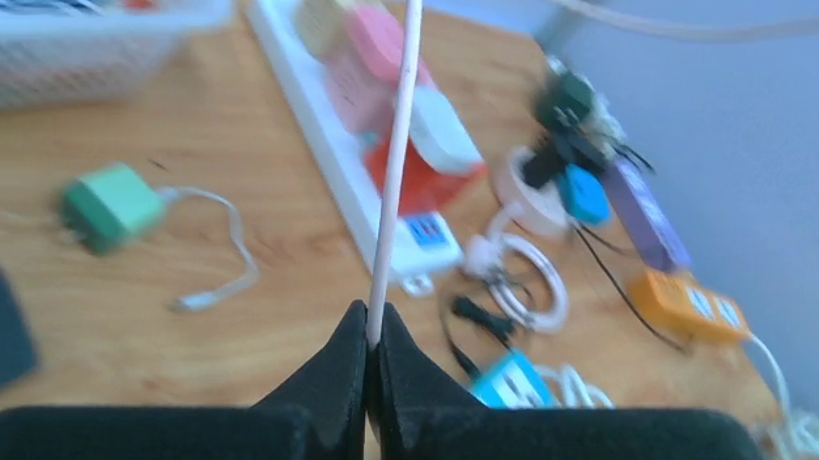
Looking at the green plug seen at <114, 208>, how wide is it? Report lengths in cm. A rough figure will do. Just the number. Answer: 5
How far back from the lens is the long white power strip? Report lengths in cm. A rough figure will do. Just the number. Answer: 44
whats closer to the camera the blue USB socket block seen at <510, 388> or the green plug seen at <114, 208> Answer: green plug
Work out how far the long white power strip seen at <425, 247> is from the blue USB socket block seen at <510, 388>. Report lengths in cm. A rough figure will do. Just the number. Answer: 12
